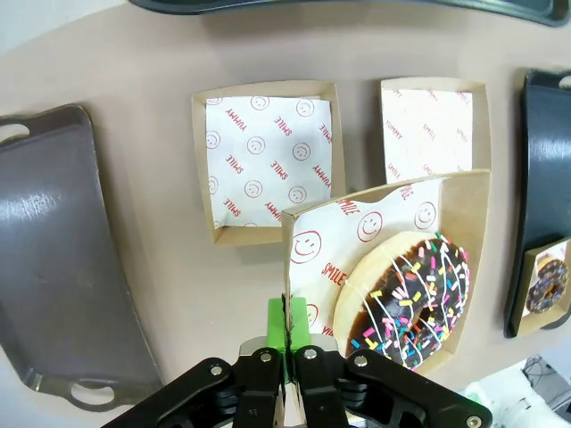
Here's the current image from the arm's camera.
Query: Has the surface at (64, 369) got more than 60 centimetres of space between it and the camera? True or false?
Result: False
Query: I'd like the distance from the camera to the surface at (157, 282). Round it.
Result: ~34 centimetres
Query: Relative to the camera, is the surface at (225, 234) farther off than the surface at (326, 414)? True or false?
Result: True
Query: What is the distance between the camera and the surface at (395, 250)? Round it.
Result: ~16 centimetres
